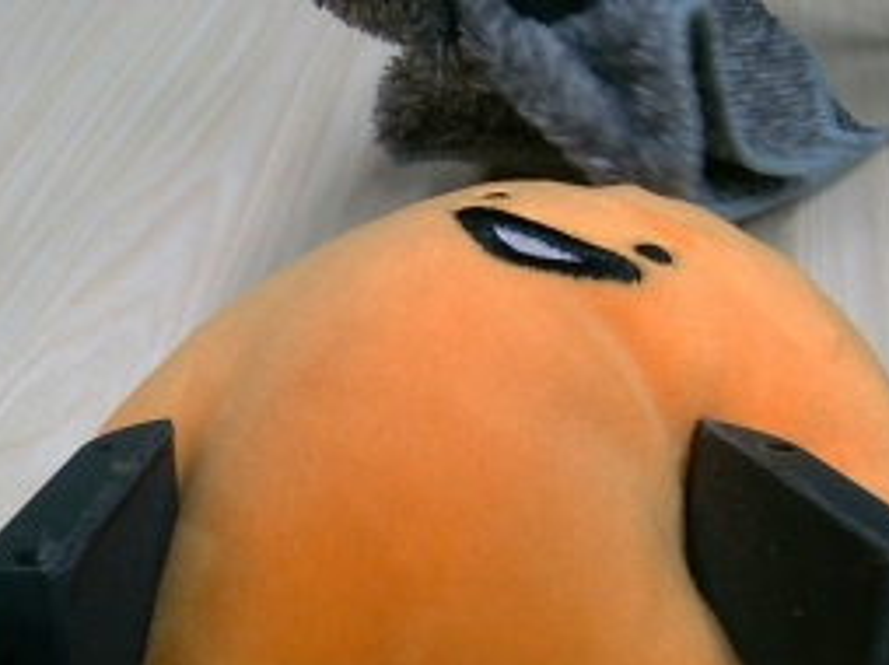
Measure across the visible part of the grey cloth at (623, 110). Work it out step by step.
Actual span ≈ 15.2 cm
Endpoints: (376, 110), (841, 110)
Span in the image = 841 − 376 = 465 px
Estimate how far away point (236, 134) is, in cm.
27.4
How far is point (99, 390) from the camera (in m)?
0.209
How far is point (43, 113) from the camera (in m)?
0.292
